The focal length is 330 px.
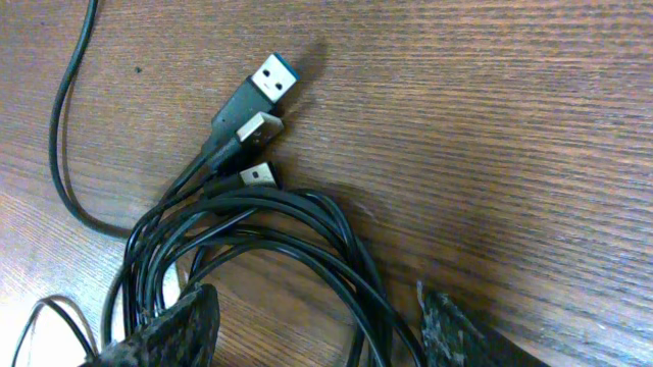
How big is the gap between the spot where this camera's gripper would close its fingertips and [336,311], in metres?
0.021

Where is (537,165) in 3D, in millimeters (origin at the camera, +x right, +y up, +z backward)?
(56, 4, -87)

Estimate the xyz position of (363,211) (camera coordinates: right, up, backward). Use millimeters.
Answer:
(13, -10, -109)

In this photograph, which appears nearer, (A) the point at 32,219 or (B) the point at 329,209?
(B) the point at 329,209

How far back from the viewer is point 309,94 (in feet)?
0.394

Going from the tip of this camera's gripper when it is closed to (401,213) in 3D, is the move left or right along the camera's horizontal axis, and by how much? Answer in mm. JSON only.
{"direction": "right", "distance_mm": 24}

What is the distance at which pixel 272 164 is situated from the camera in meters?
0.127

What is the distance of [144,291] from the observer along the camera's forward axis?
0.141m

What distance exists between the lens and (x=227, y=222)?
4.92 inches

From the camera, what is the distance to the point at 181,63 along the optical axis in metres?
0.153

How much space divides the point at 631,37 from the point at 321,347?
12.4cm

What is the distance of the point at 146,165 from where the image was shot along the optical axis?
16.4cm

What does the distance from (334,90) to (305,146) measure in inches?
0.87

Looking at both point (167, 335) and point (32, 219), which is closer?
point (167, 335)

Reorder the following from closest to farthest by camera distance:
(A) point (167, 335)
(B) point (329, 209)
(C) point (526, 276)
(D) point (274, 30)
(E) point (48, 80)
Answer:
1. (A) point (167, 335)
2. (C) point (526, 276)
3. (B) point (329, 209)
4. (D) point (274, 30)
5. (E) point (48, 80)

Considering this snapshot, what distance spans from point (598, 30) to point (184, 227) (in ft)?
0.472

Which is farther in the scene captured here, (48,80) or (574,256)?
(48,80)

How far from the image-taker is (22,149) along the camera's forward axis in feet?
0.749

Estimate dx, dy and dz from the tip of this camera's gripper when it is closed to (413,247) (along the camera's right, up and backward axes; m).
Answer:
(0.028, 0.015, -0.007)

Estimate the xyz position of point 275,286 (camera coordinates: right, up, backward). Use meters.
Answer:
(-0.018, -0.040, -0.125)

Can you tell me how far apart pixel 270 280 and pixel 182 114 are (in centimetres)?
8.6

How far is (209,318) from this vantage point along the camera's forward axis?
88 mm

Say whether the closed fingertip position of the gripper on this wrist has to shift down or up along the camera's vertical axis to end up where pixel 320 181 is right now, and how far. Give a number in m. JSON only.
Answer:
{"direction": "up", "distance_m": 0.035}

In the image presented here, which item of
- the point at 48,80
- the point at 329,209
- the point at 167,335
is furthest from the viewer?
the point at 48,80

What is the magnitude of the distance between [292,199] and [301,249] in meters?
0.017

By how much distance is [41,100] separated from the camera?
217 mm
